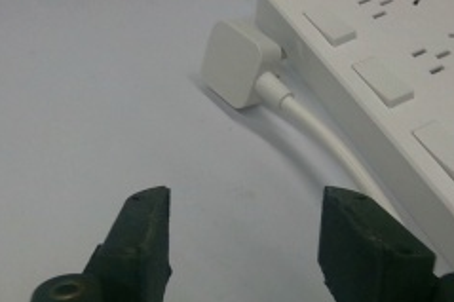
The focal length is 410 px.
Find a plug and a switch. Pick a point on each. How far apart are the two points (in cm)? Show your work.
Plug: pixel (244, 56), depth ≈ 19.8 cm
Switch: pixel (394, 92), depth ≈ 18.7 cm
Gap across the image ≈ 7.0 cm
Depth gap = 19.8 − 18.7 = 1.1 cm
Total distance = √(gap across the image² + depth gap²) = √(7.0² + 1.1²) = 7.1 cm
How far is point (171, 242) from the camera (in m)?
0.184
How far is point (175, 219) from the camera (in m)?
0.191
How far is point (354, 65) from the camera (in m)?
0.196
